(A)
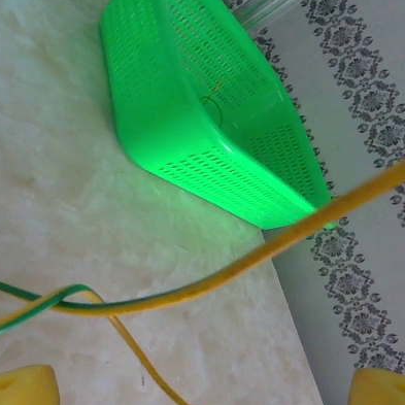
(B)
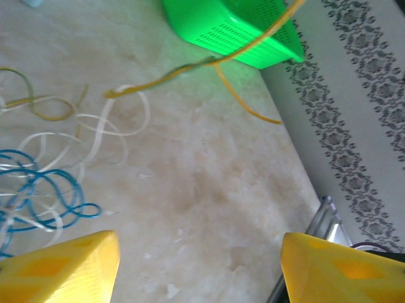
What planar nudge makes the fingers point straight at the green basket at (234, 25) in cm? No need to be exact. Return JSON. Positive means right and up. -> {"right_cm": 5, "up_cm": 8}
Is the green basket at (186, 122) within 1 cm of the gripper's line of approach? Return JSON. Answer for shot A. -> {"value": false}
